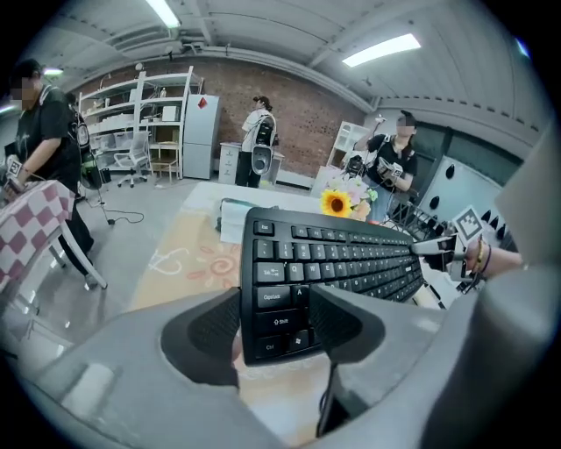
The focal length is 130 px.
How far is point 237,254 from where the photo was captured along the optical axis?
24.2 cm

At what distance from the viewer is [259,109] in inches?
65.33

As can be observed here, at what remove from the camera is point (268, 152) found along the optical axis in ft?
6.12

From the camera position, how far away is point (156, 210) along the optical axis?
1371 mm

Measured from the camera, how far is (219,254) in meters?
0.23

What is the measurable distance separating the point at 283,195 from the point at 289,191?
2660mm

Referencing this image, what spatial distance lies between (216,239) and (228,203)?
0.254ft

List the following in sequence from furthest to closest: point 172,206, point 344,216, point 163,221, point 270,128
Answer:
point 270,128 → point 172,206 → point 163,221 → point 344,216

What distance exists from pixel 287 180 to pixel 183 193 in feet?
7.93

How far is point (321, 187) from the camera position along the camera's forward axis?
2962 mm

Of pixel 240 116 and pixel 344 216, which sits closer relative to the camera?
pixel 344 216

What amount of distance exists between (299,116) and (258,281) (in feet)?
11.31

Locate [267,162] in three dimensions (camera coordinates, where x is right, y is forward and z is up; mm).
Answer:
(-143, 1950, 919)

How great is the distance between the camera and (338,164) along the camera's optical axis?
3096 mm

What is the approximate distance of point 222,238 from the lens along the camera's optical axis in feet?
0.84

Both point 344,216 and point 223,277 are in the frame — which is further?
point 344,216

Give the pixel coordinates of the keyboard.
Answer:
[343,259]

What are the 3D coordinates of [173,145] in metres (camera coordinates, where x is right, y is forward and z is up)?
(-1.874, 1.826, 1.387)
